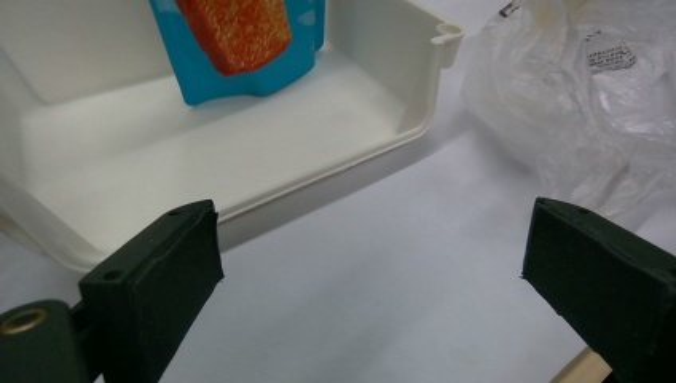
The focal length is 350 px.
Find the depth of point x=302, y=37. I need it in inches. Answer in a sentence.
The distance between the camera and point x=302, y=37 comes out to 11.7 inches.

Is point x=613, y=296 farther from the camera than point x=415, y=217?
nope

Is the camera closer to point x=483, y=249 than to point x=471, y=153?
yep

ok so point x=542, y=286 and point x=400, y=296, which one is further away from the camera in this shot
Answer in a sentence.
For point x=542, y=286 versus point x=400, y=296, the deeper object is point x=400, y=296.

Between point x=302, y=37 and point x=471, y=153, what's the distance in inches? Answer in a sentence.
Measured in 3D, the distance from point x=302, y=37 to point x=471, y=153 is 6.8 inches.

